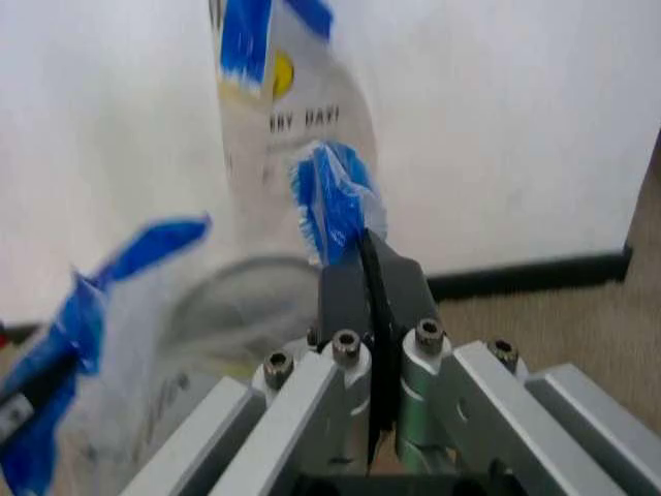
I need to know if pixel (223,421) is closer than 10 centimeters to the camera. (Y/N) Y
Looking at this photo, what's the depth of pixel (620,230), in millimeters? About 519 millimeters from the camera.
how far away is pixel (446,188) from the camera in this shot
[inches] Somewhere near 20.2 inches.
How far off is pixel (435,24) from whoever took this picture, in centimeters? It's roughly 41.2 centimeters from the lens.
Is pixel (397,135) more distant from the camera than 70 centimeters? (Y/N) N
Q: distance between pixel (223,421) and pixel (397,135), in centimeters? The distance is about 45.5 centimeters.
